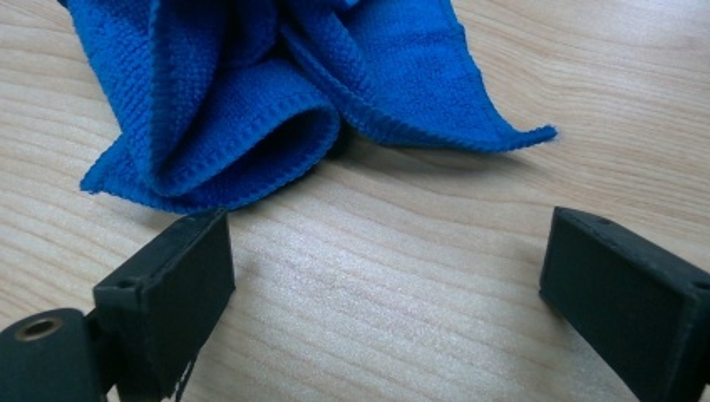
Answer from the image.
Query: Can you see whether the point at (x=69, y=29) or the cloth at (x=277, y=92) is farther from the camera? Format: JSON
Result: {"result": "point at (x=69, y=29)"}
Query: Can you see whether the point at (x=223, y=334) or the point at (x=62, y=42) is farther from the camera? Format: JSON
Result: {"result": "point at (x=62, y=42)"}
Query: Determine the distance from the point at (x=514, y=181) to the cloth at (x=277, y=92). Measure in centimetres. Roughly is fine. Format: JSON
Result: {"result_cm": 8}
Query: How far from the camera would you say the point at (x=536, y=312) is, in centimetres? Roughly is fine. Format: JSON
Result: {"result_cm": 10}
Query: what depth is the point at (x=108, y=203) at
Measure in centimetres. Roughly is fine. Format: JSON
Result: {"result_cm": 11}
Query: I'd like to know the distance between the point at (x=223, y=334) and the point at (x=62, y=42). Measure in centimetres. Roughly is fine. Format: JSON
Result: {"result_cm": 14}
Query: Tell me the distance from the viewpoint to the point at (x=514, y=181). Measure in centimetres. Roughly is fine. Format: JSON
Result: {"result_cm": 11}
Query: I want to know how far the point at (x=265, y=253) is from the camera. Measure in centimetres. Roughly is fine. Format: JSON
Result: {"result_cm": 11}
